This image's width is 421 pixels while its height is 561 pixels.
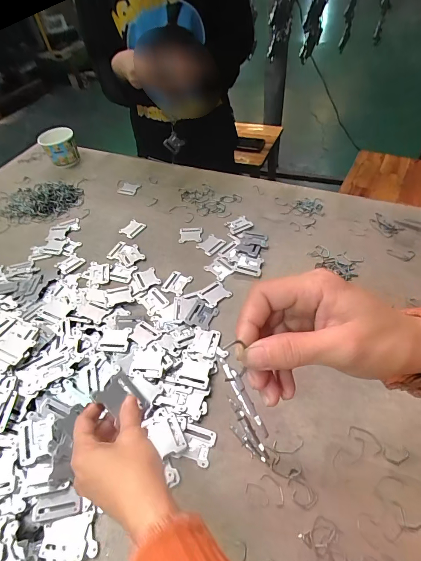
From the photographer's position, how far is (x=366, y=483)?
380 mm

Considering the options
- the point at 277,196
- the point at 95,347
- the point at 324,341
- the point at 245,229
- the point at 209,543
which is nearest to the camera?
the point at 324,341

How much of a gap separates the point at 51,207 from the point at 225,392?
0.621 m

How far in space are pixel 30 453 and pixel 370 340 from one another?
42.8cm

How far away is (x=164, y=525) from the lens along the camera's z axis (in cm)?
21.4

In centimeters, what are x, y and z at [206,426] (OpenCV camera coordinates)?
(-0.6, 19.8, 43.5)

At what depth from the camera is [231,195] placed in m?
0.765

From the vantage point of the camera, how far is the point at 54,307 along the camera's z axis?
55.3 cm

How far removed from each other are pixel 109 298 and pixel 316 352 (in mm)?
474

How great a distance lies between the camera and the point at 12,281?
63.0cm

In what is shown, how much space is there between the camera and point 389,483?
37.7 cm

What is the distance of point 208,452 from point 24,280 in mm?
478

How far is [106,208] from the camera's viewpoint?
2.563 ft

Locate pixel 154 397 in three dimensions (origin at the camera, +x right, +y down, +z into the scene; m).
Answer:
(-0.079, 0.165, 0.452)

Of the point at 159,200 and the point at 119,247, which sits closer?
the point at 119,247

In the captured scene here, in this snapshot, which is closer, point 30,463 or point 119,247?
point 30,463

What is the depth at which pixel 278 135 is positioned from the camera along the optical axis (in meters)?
1.278

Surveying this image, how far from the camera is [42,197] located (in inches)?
31.29

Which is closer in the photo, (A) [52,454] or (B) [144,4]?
(A) [52,454]

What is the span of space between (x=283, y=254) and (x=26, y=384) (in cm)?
48.6

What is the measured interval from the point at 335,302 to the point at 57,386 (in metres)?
0.415

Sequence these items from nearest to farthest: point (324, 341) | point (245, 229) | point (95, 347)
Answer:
point (324, 341) → point (95, 347) → point (245, 229)

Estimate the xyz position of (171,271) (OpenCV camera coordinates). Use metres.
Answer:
(-0.077, -0.018, 0.627)
